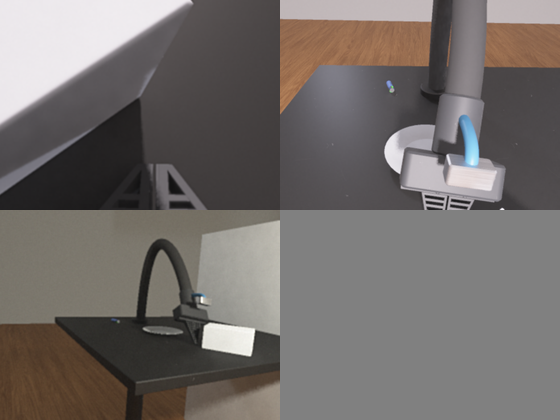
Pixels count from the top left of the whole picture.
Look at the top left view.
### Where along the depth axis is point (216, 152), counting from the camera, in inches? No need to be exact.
About 6 inches.

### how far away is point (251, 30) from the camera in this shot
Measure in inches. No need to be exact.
About 6 inches.

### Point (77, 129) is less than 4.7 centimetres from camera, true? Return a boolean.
False

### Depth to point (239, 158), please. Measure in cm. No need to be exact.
About 15 centimetres.

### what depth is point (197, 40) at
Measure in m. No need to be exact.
About 0.15 metres.

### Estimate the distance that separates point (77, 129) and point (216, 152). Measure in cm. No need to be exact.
About 6 centimetres.

